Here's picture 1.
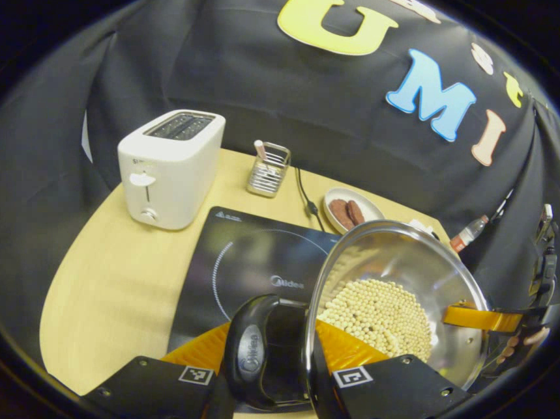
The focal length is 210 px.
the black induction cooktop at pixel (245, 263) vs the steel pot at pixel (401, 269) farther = black induction cooktop
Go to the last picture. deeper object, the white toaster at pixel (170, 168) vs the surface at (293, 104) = surface at (293, 104)
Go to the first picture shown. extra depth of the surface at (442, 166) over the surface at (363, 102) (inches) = 5.4
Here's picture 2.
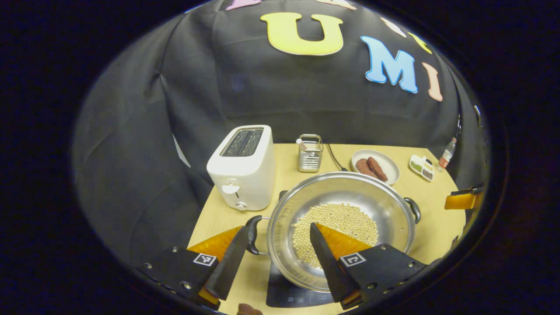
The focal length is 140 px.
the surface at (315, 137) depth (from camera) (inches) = 20.0
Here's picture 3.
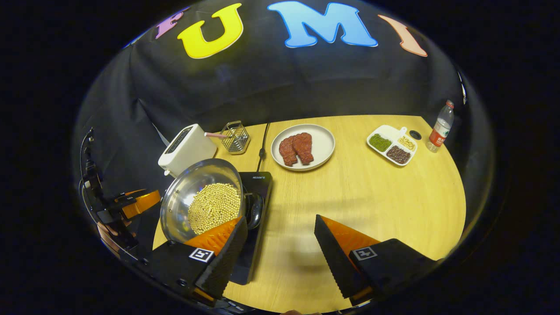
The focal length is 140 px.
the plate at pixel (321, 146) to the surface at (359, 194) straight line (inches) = 8.3
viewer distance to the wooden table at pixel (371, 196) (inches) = 10.9
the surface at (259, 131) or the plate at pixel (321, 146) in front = plate at pixel (321, 146)
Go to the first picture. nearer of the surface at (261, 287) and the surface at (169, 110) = surface at (261, 287)
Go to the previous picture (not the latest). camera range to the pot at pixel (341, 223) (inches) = 9.8
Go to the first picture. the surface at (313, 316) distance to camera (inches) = 4.3
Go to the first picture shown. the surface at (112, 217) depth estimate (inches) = 12.2
